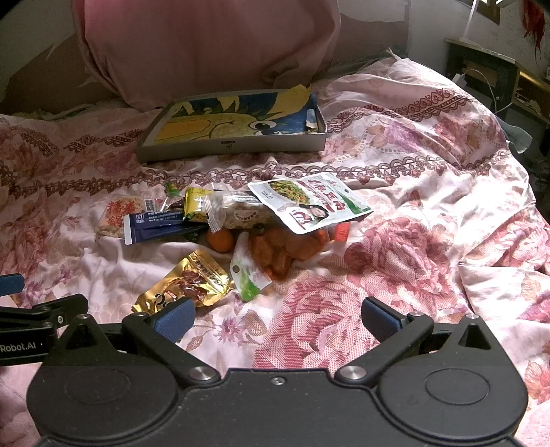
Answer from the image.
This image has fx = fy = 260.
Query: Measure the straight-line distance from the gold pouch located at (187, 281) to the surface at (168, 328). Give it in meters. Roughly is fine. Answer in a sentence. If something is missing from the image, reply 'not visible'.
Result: I get 0.17 meters.
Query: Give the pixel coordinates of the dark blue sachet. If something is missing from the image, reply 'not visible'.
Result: (154, 227)
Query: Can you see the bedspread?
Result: Yes
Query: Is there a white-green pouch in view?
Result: Yes
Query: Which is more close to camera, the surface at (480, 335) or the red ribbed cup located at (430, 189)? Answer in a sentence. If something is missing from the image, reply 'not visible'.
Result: not visible
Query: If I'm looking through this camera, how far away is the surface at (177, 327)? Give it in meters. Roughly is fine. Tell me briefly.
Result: Roughly 0.11 meters.
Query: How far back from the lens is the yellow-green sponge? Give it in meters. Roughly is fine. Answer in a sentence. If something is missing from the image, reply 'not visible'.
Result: not visible
